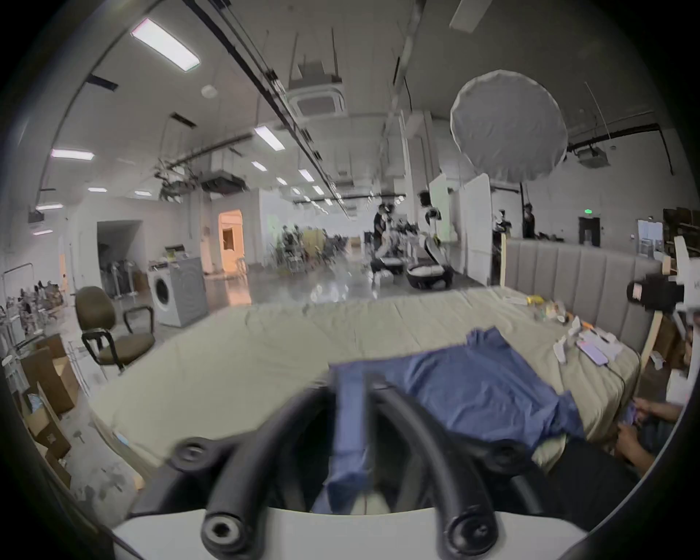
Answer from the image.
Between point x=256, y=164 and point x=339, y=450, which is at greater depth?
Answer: Point x=256, y=164
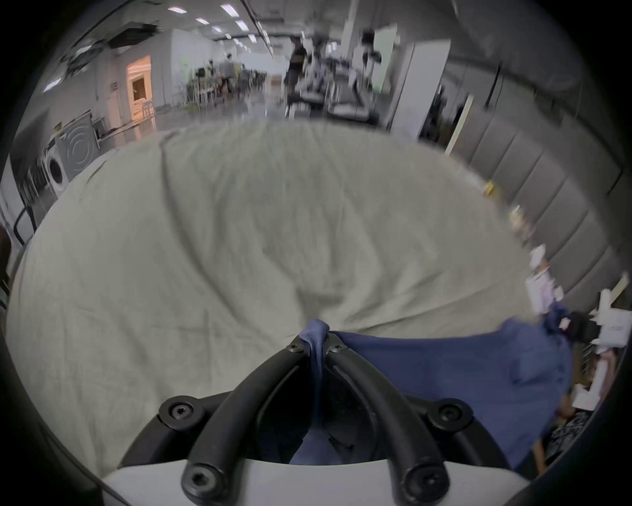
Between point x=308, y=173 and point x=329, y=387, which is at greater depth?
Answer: Point x=308, y=173
